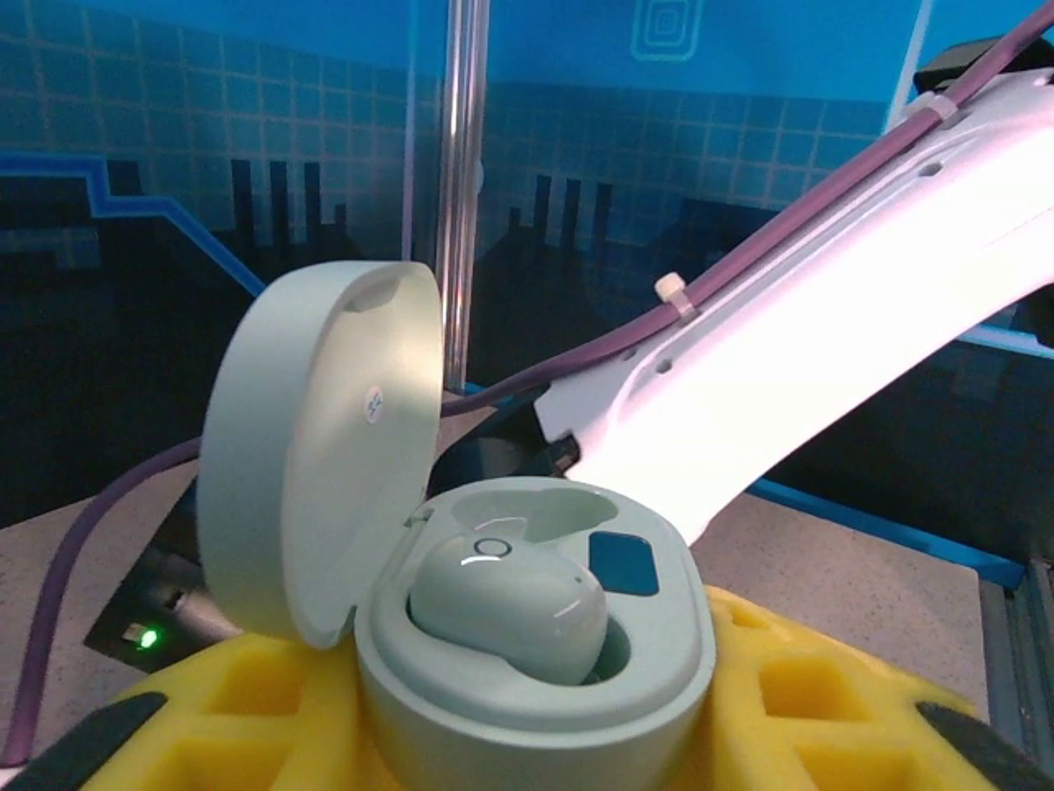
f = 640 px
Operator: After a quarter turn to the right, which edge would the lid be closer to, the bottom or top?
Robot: Top
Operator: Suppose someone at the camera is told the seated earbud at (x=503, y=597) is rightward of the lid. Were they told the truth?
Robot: Yes
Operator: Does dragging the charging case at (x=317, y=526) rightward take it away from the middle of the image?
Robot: No
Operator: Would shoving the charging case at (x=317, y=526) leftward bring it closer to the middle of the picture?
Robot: No
